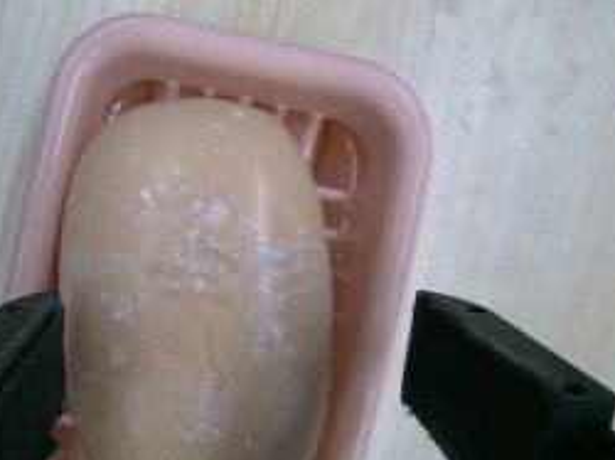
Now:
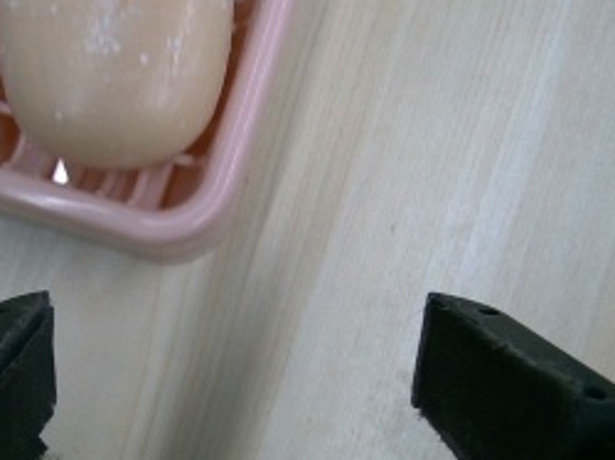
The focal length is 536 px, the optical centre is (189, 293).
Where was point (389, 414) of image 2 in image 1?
out of view
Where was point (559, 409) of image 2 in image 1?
on the gripper
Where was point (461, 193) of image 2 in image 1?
hidden
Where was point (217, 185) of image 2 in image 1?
out of view
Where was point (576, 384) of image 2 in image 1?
on the gripper
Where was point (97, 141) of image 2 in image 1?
out of view
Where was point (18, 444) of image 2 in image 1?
on the gripper
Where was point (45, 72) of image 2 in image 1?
out of view
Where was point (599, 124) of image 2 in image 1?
out of view
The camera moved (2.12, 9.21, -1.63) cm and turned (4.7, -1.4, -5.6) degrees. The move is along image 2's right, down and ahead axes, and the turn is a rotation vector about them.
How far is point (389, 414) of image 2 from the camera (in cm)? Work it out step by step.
Same point in image 1: out of view, so can't triangulate
Depth by eye ~ 15.7 cm
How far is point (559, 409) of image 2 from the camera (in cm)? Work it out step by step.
Same point in image 1: it moves with the camera, so can't triangulate
Depth by eye ~ 6.8 cm
